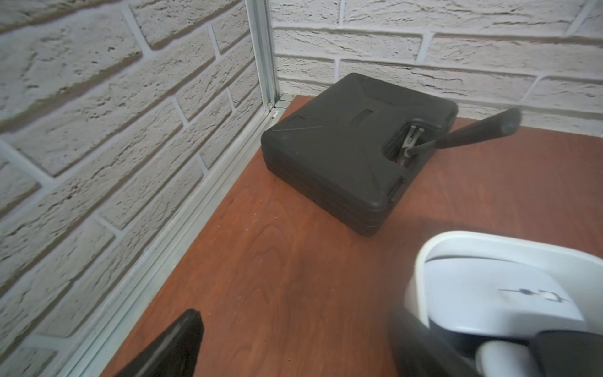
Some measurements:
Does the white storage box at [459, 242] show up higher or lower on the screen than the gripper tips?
Higher.

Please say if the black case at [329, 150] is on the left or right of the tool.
right

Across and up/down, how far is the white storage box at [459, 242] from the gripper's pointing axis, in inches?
right 5.6; down 1.2

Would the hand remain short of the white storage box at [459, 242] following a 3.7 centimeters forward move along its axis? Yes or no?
Yes.

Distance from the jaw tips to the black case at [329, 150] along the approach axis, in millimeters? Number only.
190

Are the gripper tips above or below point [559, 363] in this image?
Above.

